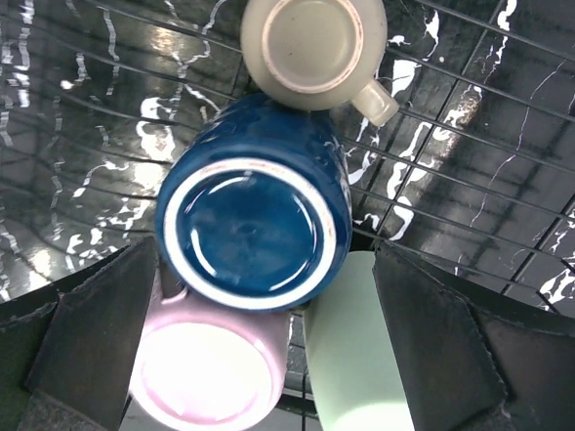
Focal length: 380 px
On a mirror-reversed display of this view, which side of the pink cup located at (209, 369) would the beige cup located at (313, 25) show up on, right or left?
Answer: left
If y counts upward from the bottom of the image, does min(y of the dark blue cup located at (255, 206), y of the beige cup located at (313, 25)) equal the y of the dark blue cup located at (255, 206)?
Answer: yes
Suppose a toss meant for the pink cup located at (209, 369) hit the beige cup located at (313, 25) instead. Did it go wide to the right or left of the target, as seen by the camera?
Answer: right
